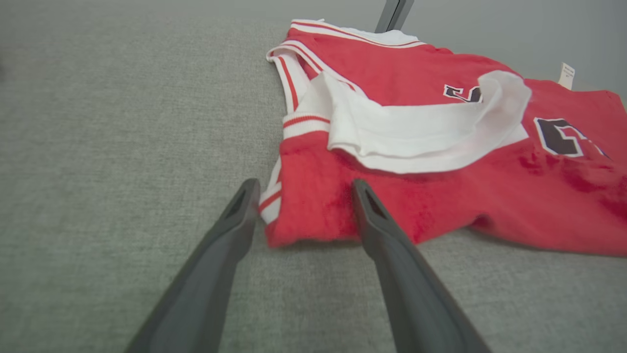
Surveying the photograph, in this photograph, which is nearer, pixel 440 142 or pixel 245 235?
pixel 245 235

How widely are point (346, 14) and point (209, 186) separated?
575 millimetres

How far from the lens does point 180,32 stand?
214 mm

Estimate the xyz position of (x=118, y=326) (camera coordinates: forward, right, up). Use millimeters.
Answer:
(79, -67, -54)

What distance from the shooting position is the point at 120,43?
18.3cm

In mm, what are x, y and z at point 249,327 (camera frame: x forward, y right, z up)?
(86, -23, -57)

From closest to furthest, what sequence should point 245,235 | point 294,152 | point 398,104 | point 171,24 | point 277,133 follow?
1. point 245,235
2. point 294,152
3. point 277,133
4. point 398,104
5. point 171,24

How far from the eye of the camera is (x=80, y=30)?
0.191 m

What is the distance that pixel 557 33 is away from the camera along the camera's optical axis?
601 mm

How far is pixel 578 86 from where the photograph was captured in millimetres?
317

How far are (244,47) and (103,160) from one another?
5.88 inches

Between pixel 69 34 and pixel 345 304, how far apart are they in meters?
0.284

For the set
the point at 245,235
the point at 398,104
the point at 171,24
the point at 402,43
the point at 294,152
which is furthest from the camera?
the point at 402,43

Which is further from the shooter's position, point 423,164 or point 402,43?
point 402,43

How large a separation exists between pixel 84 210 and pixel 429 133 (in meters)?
0.169

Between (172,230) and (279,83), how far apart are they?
4.99 inches

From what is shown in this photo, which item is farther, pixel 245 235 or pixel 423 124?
pixel 423 124

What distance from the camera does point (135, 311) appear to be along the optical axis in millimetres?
82

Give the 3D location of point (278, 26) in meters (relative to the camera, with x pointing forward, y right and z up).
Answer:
(0.265, -0.038, 0.161)

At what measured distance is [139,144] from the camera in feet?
0.407

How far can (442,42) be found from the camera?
0.611 meters

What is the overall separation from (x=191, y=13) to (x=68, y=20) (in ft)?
0.354

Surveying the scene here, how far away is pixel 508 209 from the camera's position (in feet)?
0.413
